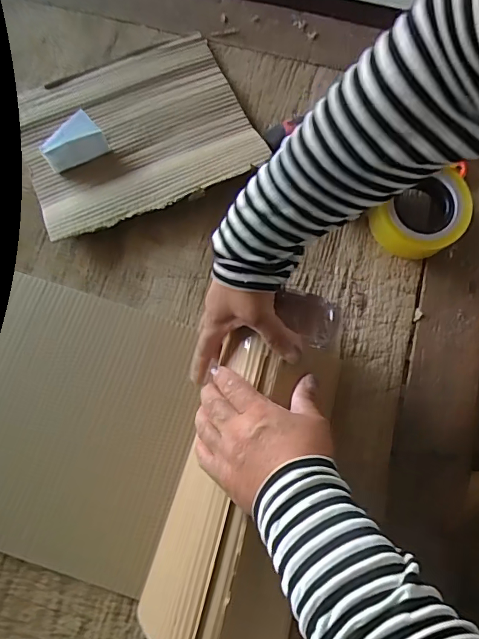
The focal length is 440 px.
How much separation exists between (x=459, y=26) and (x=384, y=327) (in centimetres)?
34.7

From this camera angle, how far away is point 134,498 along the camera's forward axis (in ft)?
1.75

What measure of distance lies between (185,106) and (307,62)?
19.0 cm

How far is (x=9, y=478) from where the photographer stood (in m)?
0.51

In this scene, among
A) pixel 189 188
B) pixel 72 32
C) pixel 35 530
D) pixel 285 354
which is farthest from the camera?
pixel 72 32

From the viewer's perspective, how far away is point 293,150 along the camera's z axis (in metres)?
0.33

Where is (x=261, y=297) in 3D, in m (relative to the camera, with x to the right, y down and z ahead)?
(0.019, -0.019, 0.376)

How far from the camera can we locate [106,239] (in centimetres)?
56.5

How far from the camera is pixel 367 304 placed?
55.3cm

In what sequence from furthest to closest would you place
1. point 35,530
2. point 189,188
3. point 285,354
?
point 189,188 > point 35,530 > point 285,354

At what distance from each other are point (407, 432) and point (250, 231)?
1.035 ft

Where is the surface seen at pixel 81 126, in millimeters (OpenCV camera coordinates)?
(-200, -245, 564)

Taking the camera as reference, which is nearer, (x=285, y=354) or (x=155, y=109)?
(x=285, y=354)

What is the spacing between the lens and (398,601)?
0.811ft

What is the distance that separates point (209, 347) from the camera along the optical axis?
429 millimetres

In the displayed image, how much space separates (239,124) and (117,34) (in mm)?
245

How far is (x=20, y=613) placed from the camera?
46.2cm

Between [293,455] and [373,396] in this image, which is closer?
[293,455]

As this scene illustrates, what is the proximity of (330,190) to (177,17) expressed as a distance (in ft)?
1.69

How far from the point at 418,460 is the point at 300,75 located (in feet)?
1.76

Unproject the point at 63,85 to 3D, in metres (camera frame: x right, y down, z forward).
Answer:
(-0.244, -0.326, 0.618)

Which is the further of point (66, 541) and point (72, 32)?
point (72, 32)

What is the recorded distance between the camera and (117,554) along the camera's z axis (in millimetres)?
493
